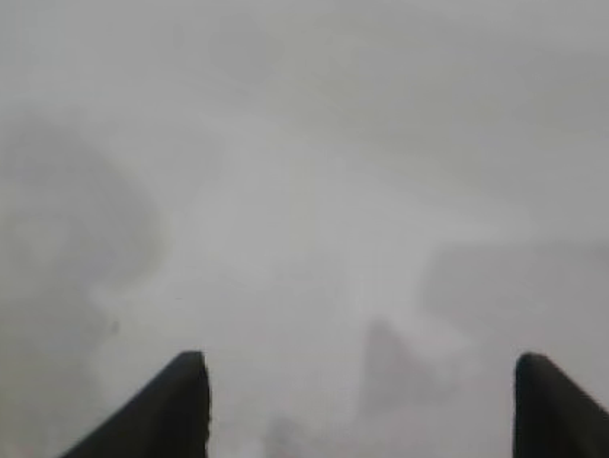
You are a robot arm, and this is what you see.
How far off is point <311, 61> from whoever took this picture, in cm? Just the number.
26.4
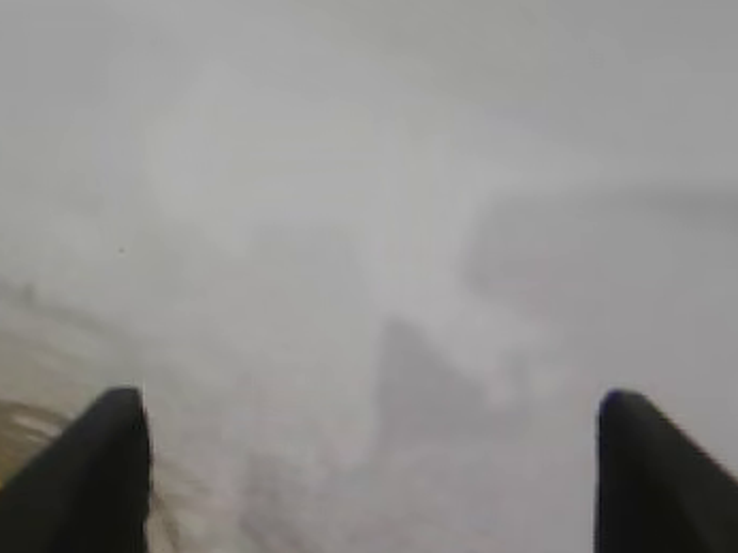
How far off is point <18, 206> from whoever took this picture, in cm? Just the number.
26.6
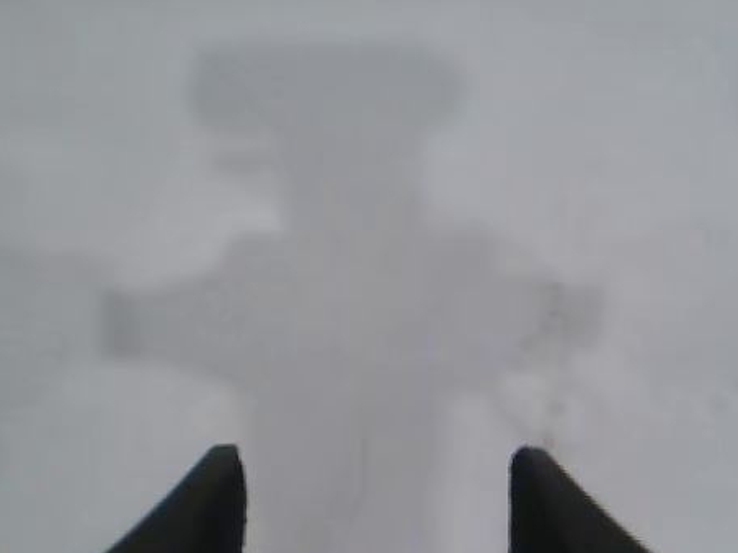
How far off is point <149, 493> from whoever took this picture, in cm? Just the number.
27.7
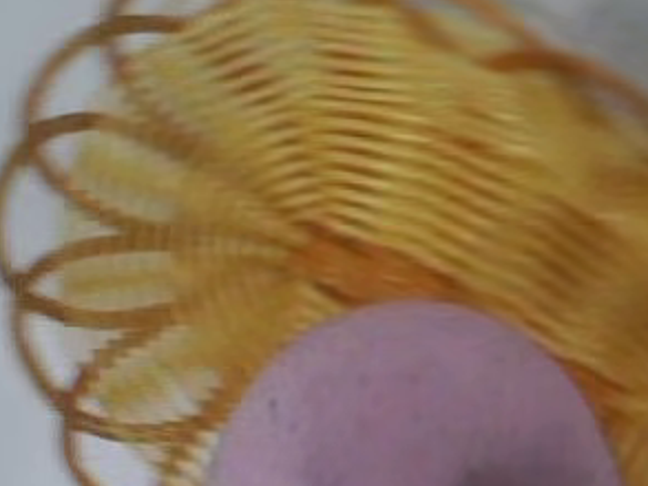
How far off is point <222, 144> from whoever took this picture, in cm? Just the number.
22.4
